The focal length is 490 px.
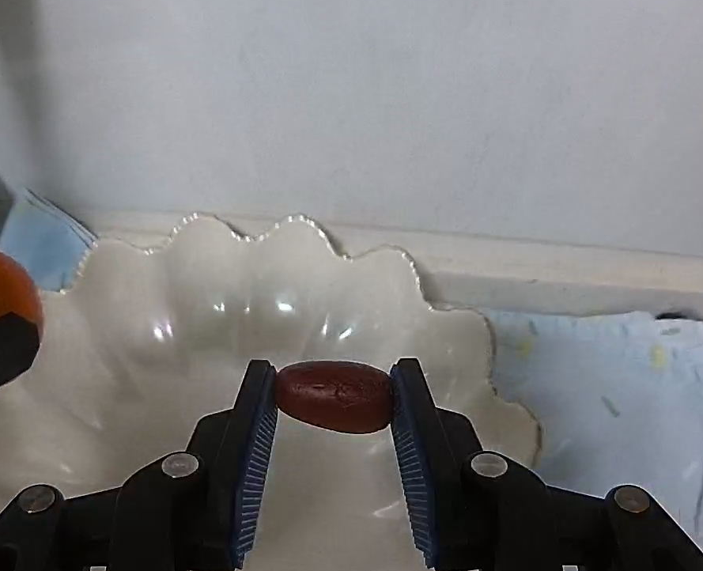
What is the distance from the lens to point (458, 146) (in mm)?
258

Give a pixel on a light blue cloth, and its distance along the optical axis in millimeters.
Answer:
(620, 387), 271 millimeters

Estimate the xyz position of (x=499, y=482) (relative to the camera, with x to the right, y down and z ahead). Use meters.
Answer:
(0.024, 0.032, 0.073)

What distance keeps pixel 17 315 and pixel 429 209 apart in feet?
0.762

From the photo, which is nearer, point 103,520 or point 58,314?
point 103,520

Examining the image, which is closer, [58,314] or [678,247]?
[58,314]

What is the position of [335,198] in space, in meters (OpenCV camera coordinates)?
(-0.009, -0.052, 0.292)

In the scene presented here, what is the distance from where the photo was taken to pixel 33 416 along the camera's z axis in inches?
8.96

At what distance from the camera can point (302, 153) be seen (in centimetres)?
27.0

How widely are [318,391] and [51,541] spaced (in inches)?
2.78

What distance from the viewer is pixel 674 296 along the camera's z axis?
301mm

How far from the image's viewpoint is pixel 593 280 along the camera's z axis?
30.3 centimetres

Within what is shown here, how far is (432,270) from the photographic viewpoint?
308 mm

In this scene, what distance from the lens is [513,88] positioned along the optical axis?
23.0cm

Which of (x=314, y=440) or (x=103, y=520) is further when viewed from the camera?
(x=314, y=440)

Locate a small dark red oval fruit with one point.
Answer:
(332, 397)

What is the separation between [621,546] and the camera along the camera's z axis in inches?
2.22

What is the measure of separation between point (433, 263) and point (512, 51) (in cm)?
14.1

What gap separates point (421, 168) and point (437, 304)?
0.313 ft
